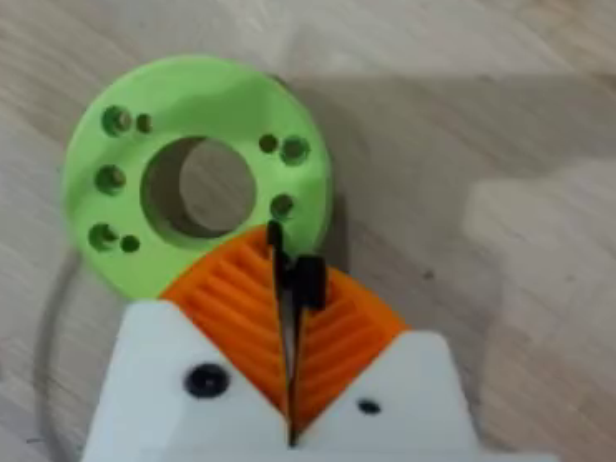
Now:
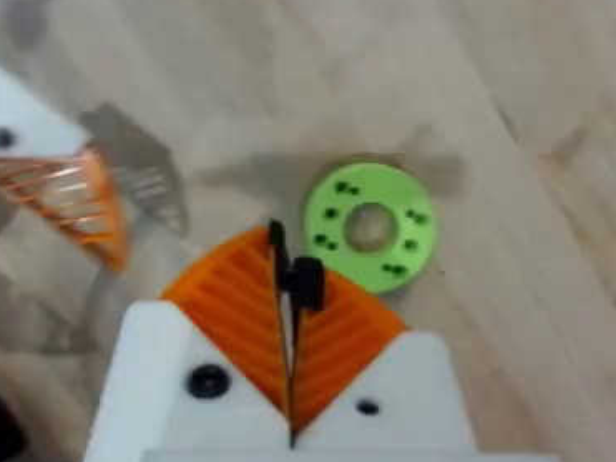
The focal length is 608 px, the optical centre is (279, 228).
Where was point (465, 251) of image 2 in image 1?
[457, 217]
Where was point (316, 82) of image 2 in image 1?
[83, 33]
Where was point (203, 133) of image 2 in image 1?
out of view
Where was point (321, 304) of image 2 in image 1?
on the gripper
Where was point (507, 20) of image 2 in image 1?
out of view
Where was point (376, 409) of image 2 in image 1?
on the gripper
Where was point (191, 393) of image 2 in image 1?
on the gripper
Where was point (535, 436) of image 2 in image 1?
out of view
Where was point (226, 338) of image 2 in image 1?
on the gripper
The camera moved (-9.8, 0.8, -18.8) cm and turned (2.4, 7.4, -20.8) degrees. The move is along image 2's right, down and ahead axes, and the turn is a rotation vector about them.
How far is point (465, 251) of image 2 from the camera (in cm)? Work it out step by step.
Same point in image 1: (457, 217)
Lens distortion: small
With the camera's turn undone = (457, 217) rotated by (-2.4, -7.4, 20.8) degrees = (364, 290)
Disparity in x = 364 - 465 = -101 px
Pixels from centre = 364 - 279 = 85 px
Depth = (focal length · move right - pixels from centre · move ahead) / disparity = (608 · (-9.8) - 85 · (-18.8)) / (-101) = (-5958.4 - (-1598)) / (-101) = -4360.4 / (-101) = 43.2 cm
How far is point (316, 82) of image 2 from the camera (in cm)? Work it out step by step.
Same point in image 1: (83, 33)
Lens distortion: small
With the camera's turn undone = (83, 33) rotated by (-2.4, -7.4, 20.8) degrees = (79, -20)
Disparity in x = 79 - 316 = -237 px
Pixels from centre = 79 - 279 = -200 px
Depth = (focal length · move right - pixels from centre · move ahead) / disparity = (608 · (-9.8) - (-200) · (-18.8)) / (-237) = (-5958.4 - 3760) / (-237) = -9718.4 / (-237) = 41.0 cm
